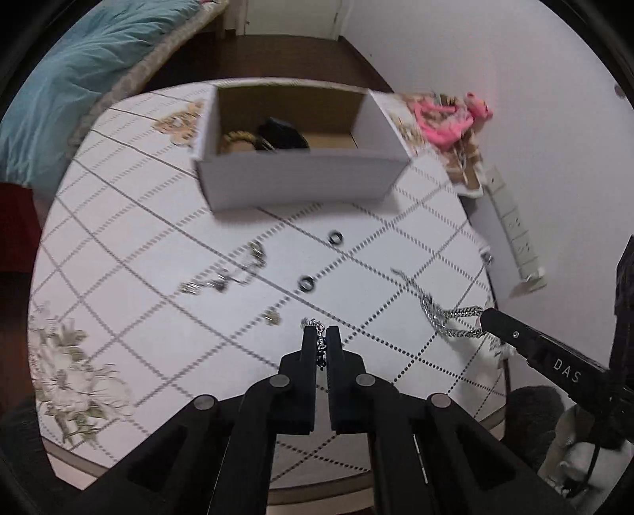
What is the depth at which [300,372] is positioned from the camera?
0.283 ft

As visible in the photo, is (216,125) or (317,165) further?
(216,125)

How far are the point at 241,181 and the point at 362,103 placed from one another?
182 mm

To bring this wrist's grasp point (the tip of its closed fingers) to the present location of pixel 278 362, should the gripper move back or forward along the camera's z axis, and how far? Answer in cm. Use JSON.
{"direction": "forward", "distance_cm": 4.6}

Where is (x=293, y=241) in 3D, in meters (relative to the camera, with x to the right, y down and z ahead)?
(-0.022, -0.025, 0.215)

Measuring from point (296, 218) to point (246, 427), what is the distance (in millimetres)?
192

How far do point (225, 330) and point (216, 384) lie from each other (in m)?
0.043

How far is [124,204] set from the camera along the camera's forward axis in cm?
18.8

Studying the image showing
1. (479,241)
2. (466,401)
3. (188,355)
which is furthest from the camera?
(479,241)

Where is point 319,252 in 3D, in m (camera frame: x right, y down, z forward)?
(0.001, -0.015, 0.216)

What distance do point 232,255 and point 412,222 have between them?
0.190 m

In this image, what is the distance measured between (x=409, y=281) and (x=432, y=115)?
0.886 m

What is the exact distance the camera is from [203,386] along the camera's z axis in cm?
15.6

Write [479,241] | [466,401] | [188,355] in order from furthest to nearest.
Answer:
[479,241] → [466,401] → [188,355]

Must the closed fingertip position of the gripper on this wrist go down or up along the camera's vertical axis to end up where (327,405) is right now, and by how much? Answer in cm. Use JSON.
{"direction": "down", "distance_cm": 7.2}

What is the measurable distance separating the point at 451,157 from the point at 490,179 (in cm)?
16.3

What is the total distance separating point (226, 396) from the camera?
0.158m

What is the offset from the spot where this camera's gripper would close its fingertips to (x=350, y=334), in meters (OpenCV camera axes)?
(0.027, 0.019, 0.066)

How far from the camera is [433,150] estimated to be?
0.321 m

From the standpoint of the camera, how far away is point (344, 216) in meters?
0.235

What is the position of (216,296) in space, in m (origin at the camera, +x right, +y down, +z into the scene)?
(-0.082, 0.022, 0.183)

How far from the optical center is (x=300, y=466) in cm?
14.8

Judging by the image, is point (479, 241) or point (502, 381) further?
point (479, 241)

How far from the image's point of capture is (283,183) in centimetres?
19.3

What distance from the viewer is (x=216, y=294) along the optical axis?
0.183 meters

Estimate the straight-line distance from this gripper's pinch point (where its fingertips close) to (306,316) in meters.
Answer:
0.064
